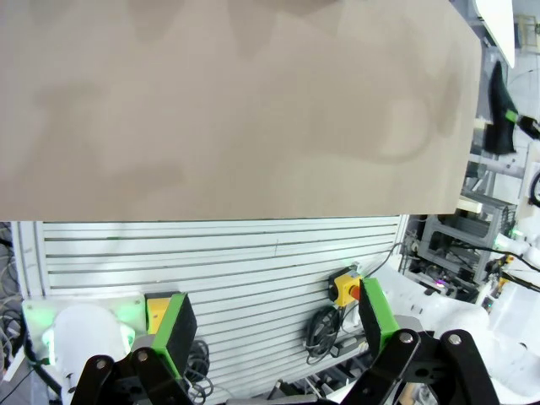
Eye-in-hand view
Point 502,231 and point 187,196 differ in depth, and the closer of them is point 187,196.
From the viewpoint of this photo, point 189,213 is 392 millimetres away.
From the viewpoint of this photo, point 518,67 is 2631 millimetres away.
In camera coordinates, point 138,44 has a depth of 293 millimetres.
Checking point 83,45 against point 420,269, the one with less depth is point 83,45.
